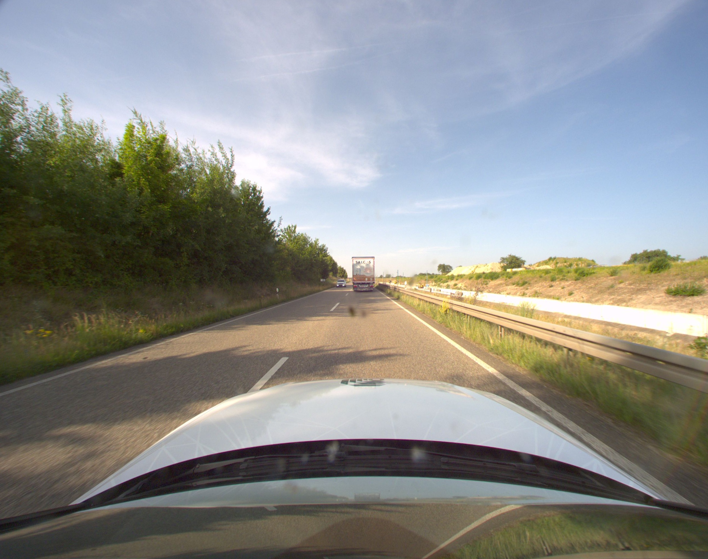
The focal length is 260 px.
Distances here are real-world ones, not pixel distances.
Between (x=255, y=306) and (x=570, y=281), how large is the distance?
223 feet

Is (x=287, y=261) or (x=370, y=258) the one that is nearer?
(x=370, y=258)

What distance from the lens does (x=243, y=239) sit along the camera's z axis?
1902 cm

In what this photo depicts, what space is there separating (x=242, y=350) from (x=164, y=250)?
12.4 metres

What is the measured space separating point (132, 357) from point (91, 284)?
23.9 ft

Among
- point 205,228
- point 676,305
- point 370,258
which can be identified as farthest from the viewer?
point 676,305

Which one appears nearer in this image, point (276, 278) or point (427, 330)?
point (427, 330)

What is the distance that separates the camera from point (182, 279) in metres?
14.5

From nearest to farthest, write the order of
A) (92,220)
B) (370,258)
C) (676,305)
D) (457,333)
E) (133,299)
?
(457,333), (92,220), (133,299), (370,258), (676,305)

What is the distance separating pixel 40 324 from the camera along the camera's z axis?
24.1 feet

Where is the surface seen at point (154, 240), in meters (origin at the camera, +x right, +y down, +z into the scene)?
(-9.84, -1.80, 12.75)

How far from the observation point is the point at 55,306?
320 inches

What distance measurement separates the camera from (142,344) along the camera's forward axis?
6684 mm

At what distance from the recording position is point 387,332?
770cm

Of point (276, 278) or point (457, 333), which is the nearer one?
point (457, 333)

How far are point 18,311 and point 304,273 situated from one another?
3615 cm

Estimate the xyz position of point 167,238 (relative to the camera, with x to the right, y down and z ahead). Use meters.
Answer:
(-10.60, -2.16, 14.63)

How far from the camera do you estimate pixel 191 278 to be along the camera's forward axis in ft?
52.2

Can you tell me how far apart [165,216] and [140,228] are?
1.31 m

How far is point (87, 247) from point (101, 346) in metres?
5.91

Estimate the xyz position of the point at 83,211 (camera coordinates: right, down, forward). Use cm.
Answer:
(-972, -230, 936)

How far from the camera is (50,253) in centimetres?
878

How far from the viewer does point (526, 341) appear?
17.4 feet
